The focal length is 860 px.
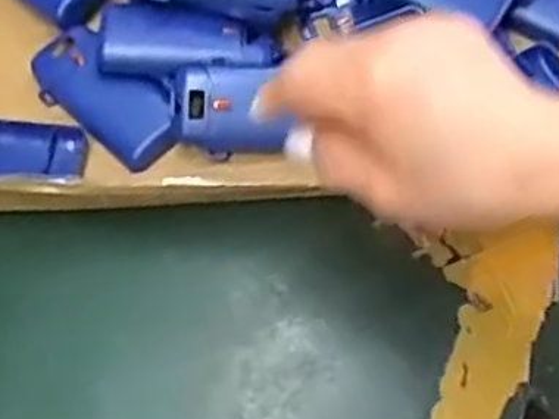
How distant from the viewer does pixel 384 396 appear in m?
0.397

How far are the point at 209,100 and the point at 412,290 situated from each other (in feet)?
0.454

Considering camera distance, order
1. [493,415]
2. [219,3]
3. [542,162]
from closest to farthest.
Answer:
[542,162] < [493,415] < [219,3]

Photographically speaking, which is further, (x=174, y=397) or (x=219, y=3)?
(x=219, y=3)

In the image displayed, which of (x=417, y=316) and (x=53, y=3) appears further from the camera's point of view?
(x=53, y=3)

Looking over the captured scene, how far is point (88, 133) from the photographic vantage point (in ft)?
1.499

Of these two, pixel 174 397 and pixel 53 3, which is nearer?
pixel 174 397

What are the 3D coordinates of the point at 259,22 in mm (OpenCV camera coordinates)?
(-10, -98, 450)

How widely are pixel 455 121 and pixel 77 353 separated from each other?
22.4cm

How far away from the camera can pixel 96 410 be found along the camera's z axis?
0.407 metres

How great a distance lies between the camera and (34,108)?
465 mm

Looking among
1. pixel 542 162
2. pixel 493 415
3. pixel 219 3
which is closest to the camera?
pixel 542 162

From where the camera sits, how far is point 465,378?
400 millimetres

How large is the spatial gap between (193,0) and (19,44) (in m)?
0.111

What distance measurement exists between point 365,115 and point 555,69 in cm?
21.0

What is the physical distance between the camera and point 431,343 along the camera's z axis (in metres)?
0.409

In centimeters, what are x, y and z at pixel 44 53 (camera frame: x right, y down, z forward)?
(-12.9, -8.6, 47.6)

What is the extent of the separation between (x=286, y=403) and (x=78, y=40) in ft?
0.745

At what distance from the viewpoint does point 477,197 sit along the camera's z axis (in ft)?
0.974

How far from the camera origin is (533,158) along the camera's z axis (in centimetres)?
28.9

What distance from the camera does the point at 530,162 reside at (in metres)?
0.290

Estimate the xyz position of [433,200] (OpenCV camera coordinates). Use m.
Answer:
(0.054, -0.003, 0.302)
